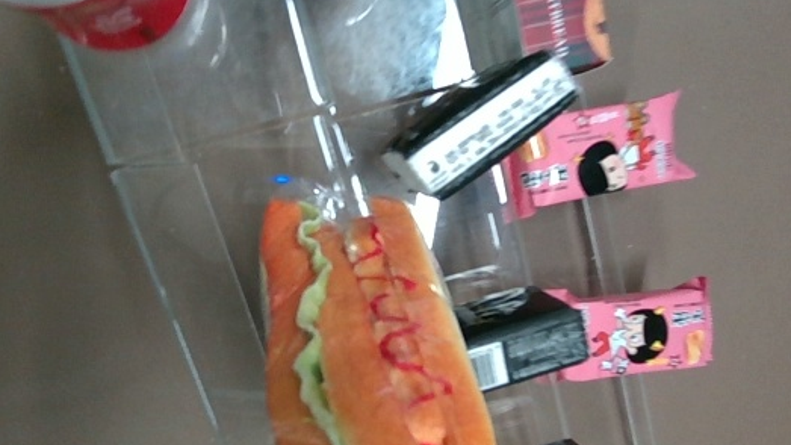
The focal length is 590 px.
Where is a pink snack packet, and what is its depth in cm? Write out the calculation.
Pixel: (593, 152)
Edge pixels: (505, 175), (671, 134)
Size in pixels = sqrt((671 - 505)^2 + (175 - 134)^2) = 171 px
Physical size ≈ 9.7 cm
Distance = focal length * physical size / size in pixels = 590 * 9.7 / 171 = 33.5 cm
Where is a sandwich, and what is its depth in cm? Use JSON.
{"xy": [377, 412], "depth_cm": 11.5}
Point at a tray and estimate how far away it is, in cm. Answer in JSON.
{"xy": [291, 73], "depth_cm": 21.0}
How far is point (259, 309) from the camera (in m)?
0.221
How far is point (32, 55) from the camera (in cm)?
31.1
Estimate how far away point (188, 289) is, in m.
0.214
